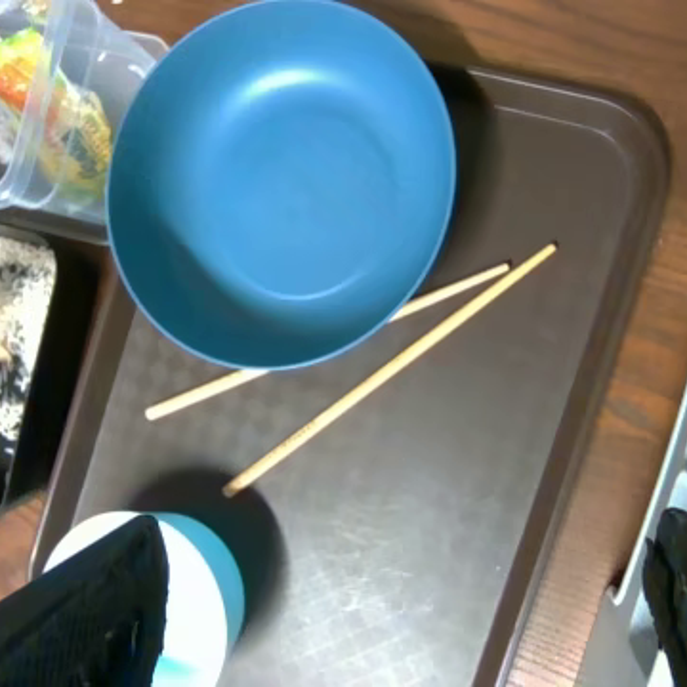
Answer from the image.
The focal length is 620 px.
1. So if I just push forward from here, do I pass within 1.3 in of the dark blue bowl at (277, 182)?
No.
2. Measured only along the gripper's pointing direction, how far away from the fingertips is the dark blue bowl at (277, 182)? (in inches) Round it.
Around 12 in.
